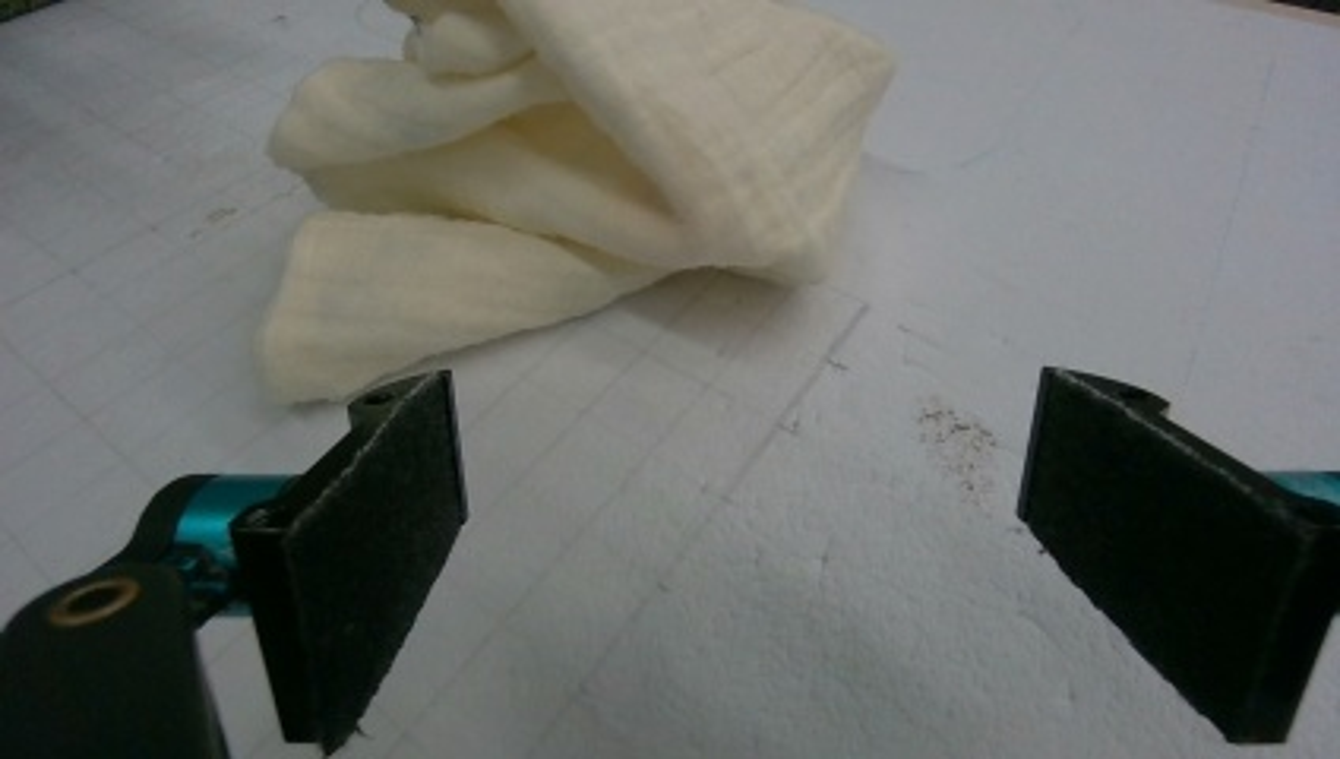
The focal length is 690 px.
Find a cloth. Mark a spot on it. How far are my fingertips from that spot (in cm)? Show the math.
Where the fingertips would meet: at (723, 418), depth ≈ 11.2 cm
Cloth: at (485, 229), depth ≈ 17.5 cm
Ahead = object depth - fingertip depth = 17.5 - 11.2 = 6.3 cm
Right of the fingertips ≈ -5.6 cm
Down from the fingertips ≈ -4.4 cm
Distance = √(ahead² + right² + down²) = √(6.3² + (-5.6)² + (-4.4)²) = 9.5 cm
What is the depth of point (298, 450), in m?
0.16
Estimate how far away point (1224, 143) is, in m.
0.23
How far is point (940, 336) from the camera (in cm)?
17.8
